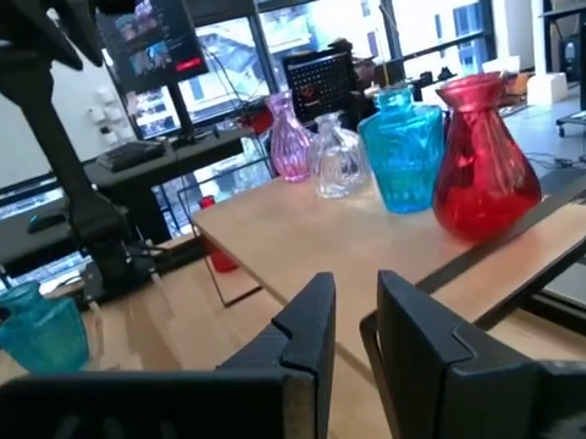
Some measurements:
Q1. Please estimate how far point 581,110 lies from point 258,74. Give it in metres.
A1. Close to 2.872m.

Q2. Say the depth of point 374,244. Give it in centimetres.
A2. I'd say 30.1cm.

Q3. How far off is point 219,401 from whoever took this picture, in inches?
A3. That's 1.4in.

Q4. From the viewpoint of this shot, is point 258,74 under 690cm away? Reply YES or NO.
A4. YES

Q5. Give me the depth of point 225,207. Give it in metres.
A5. Its depth is about 0.505m.

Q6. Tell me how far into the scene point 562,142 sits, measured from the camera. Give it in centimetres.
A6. I'd say 291.2cm.

